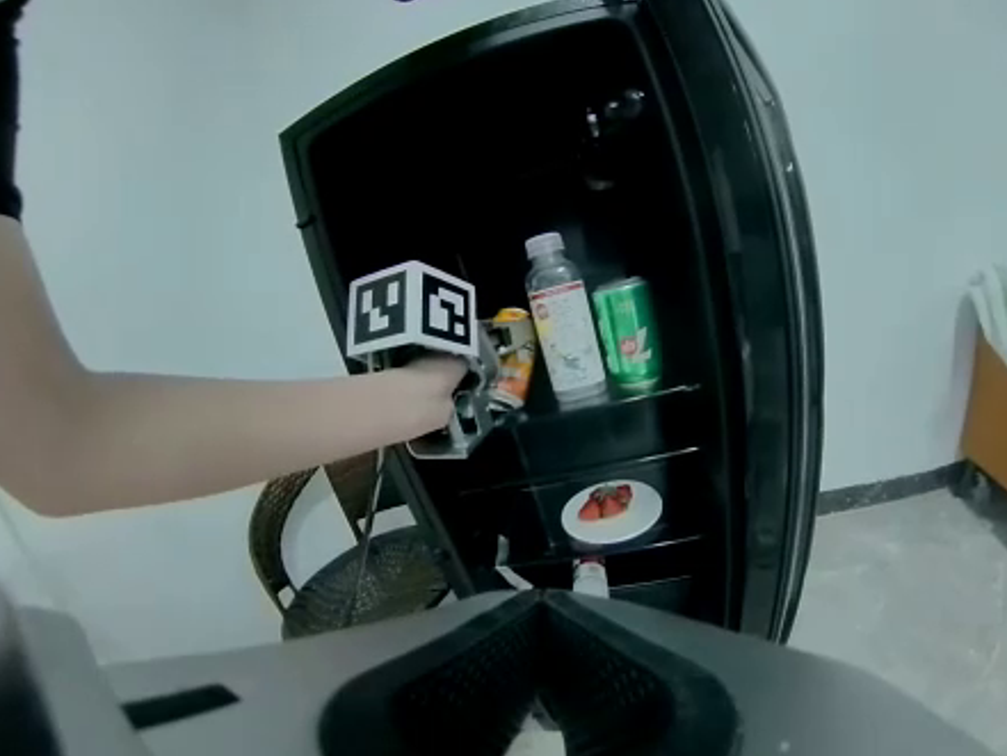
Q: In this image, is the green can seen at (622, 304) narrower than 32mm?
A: no
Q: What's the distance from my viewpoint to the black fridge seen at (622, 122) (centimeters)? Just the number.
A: 24.4
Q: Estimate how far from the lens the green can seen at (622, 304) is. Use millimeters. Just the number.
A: 340
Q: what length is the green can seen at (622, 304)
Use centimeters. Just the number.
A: 11.5
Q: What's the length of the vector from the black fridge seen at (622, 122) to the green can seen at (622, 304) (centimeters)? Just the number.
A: 17.4
